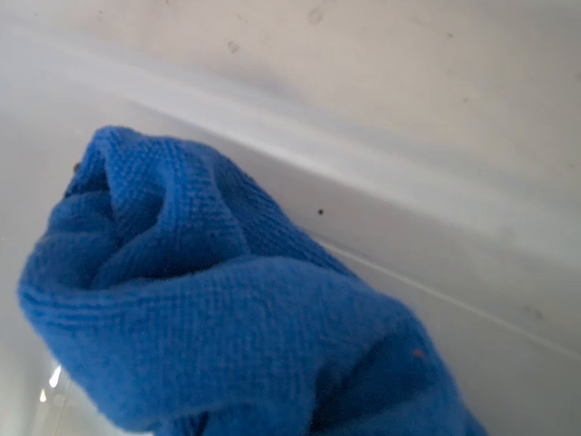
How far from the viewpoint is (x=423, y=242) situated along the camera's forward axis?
0.092 meters

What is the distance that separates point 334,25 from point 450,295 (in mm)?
61

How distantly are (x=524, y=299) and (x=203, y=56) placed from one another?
8.6 cm

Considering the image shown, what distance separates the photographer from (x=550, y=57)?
88 mm

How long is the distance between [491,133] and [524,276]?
27 millimetres

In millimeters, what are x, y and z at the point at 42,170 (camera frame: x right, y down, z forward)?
(-72, -13, 106)

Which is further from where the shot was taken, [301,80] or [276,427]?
[301,80]

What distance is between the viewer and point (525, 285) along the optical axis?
0.294ft

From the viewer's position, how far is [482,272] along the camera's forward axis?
0.298 feet

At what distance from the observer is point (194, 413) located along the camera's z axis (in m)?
0.068

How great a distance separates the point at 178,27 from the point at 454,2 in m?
0.063

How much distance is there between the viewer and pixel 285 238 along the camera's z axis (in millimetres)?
90

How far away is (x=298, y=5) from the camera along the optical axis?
0.094 metres

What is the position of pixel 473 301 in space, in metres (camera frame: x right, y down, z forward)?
(0.036, 0.016, 0.091)

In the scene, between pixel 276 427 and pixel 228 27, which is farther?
pixel 228 27

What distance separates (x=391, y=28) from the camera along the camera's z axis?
0.299 feet
